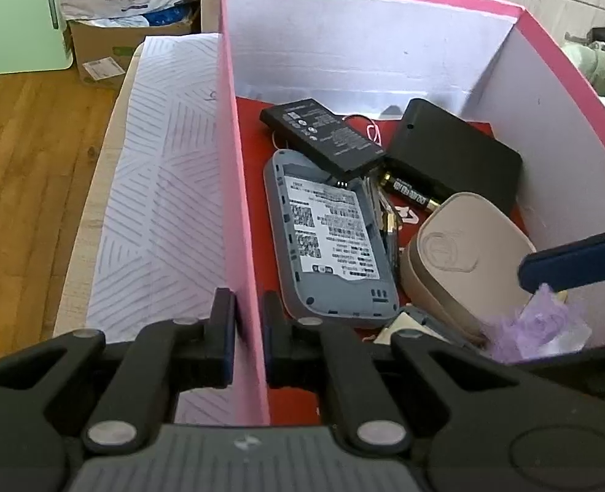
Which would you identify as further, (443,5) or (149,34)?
(149,34)

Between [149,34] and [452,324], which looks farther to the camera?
[149,34]

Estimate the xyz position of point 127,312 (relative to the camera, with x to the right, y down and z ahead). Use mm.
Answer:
(-84, 34, 212)

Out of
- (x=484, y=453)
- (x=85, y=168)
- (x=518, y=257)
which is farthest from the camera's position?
(x=85, y=168)

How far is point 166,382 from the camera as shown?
0.077m

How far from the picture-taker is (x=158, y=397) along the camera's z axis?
70mm

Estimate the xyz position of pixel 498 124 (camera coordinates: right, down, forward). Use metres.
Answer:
(0.144, -0.083, 0.303)

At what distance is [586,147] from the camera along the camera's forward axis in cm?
22.3

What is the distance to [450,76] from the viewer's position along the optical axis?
29.4cm

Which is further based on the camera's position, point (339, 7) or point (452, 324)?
point (339, 7)

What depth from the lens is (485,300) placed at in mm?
216

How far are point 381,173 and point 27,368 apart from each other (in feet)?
0.757

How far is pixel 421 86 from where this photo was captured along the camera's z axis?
11.67 inches

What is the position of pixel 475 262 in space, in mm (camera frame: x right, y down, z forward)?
(89, 10, 226)

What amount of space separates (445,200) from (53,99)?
4.302ft

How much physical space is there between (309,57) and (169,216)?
0.128 metres

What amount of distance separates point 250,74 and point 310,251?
0.412 ft

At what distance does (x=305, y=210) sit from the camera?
0.226m

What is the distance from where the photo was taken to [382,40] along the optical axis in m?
0.261

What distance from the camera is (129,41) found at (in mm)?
1090

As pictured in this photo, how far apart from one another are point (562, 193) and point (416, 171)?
94 millimetres

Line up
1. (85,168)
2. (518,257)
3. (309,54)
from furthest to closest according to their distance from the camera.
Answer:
(85,168), (309,54), (518,257)

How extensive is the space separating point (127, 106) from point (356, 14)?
0.536ft
